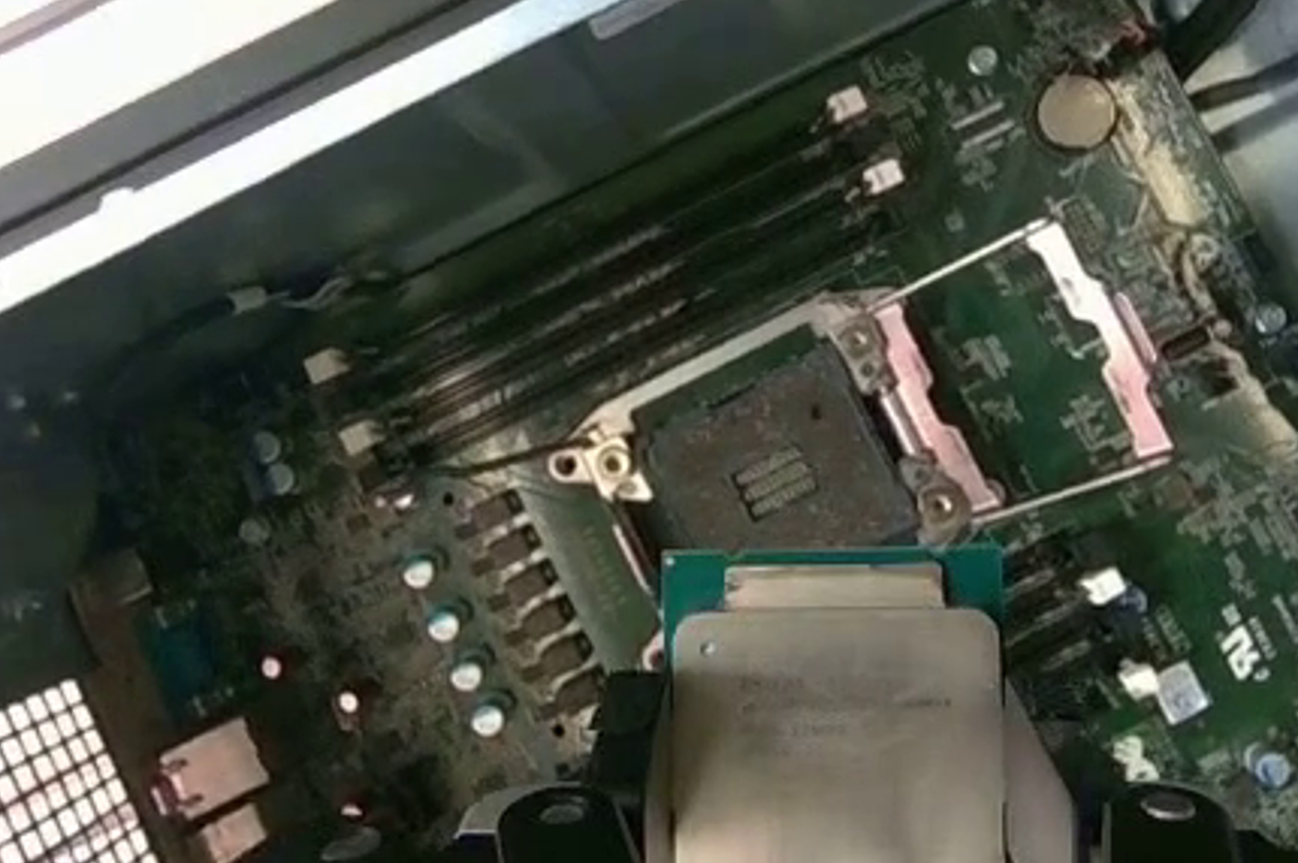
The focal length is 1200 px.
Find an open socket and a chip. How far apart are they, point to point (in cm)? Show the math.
Open socket: at (768, 475), depth: about 30.9 cm
Chip: at (831, 761), depth: about 15.4 cm
Gap across the image: about 1.2 cm
Depth gap = 30.9 - 15.4 = 15.5 cm
Straight-line distance = sqrt(gap across the image^2 + depth gap^2) = sqrt(1.2^2 + 15.5^2) = 15.5 cm
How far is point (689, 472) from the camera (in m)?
0.309
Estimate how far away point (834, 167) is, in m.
0.313
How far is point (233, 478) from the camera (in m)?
0.315
